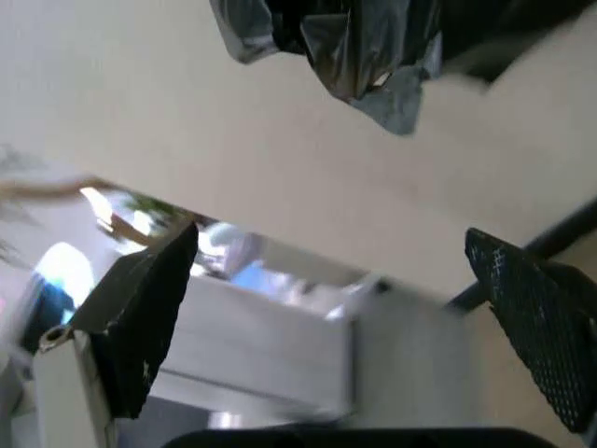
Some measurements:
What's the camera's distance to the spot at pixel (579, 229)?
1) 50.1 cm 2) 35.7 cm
1)
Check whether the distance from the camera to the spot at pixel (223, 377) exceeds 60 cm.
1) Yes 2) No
1)
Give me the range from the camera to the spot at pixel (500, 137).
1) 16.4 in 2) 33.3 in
1)
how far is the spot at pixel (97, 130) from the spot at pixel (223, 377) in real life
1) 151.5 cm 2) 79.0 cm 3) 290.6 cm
2)
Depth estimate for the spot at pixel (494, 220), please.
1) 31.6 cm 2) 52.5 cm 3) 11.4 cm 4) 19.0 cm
2)
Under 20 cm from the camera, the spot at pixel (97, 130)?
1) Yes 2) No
2)
